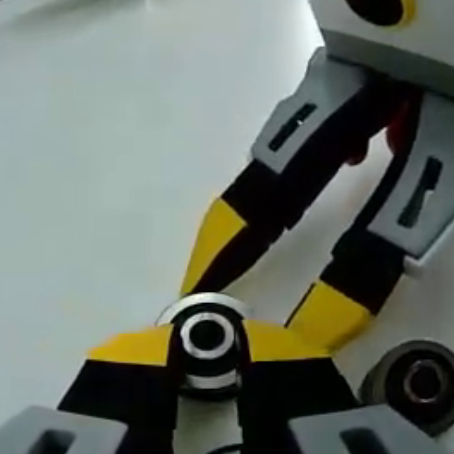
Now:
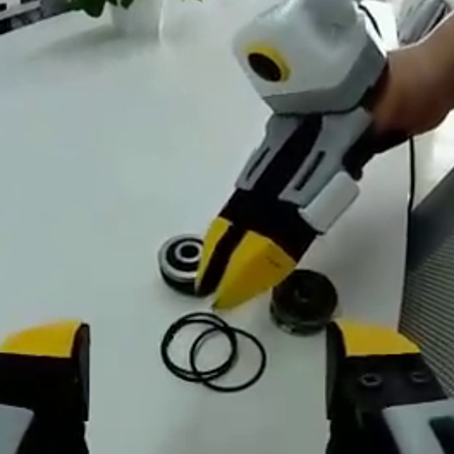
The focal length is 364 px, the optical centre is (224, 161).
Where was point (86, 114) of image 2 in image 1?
[52, 90]
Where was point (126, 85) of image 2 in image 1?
[104, 50]
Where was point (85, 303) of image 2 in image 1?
hidden
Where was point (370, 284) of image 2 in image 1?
out of view
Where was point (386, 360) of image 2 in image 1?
on the gripper
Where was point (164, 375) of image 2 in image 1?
out of view
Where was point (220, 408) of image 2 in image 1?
out of view
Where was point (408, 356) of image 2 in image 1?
on the gripper
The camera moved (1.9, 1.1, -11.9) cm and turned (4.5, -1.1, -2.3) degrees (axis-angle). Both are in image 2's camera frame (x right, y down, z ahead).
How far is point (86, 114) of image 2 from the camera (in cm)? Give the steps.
Same point in image 1: (52, 90)
Lens distortion: too large to triangulate
Estimated depth ≈ 46.7 cm
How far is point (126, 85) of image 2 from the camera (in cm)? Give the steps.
Same point in image 1: (104, 50)
Lens distortion: too large to triangulate
Estimated depth ≈ 55.3 cm
